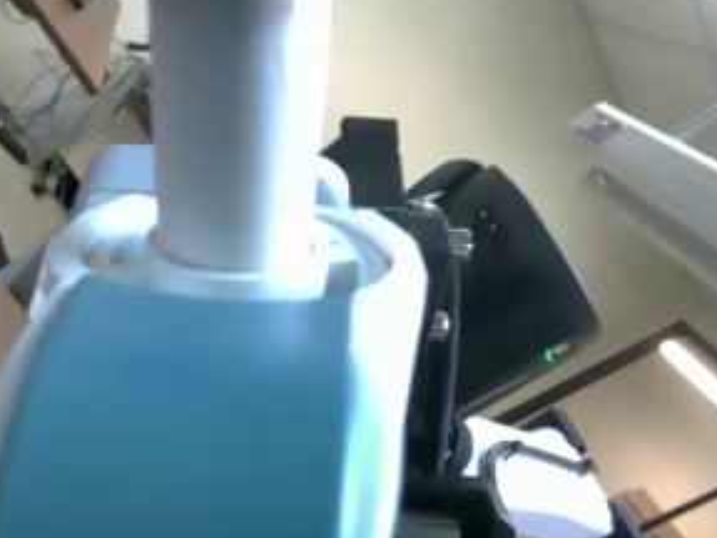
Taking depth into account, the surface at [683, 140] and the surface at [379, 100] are 1.51 meters apart.
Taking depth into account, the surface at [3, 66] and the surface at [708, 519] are 4.25 meters apart.
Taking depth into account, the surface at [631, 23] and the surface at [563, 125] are 0.69 meters apart.
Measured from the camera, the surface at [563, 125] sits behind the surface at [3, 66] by 2.15 meters.
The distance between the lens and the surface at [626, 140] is 4.33 meters.
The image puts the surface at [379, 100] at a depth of 4.64 meters.
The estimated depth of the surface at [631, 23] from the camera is 4.65 meters.
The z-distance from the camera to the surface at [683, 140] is 4.36 meters.
